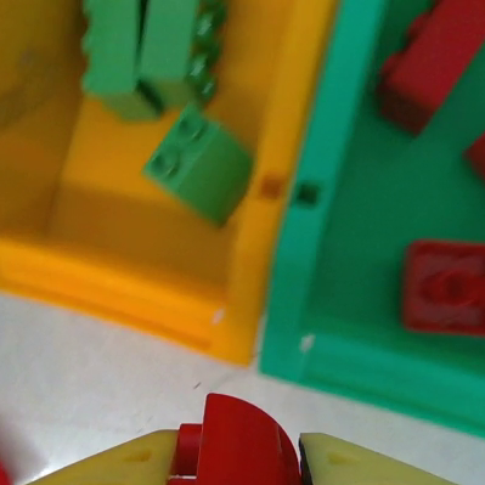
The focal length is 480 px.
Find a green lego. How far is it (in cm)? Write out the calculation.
Pixel: (198, 162)
Endpoints: (180, 198), (228, 133)
Span in pixels = √((228 − 180)² + (198 − 133)²) = 81 px
Physical span ≈ 3.0 cm
Depth = focal length × physical span ÷ span in pixels = 480 × 3.0 ÷ 81 = 17.8 cm
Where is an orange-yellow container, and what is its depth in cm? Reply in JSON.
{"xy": [21, 173], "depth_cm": 18.9}
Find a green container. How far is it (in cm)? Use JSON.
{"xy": [379, 189], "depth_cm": 19.1}
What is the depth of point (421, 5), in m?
0.189
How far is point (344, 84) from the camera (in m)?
0.119
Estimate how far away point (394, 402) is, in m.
0.158
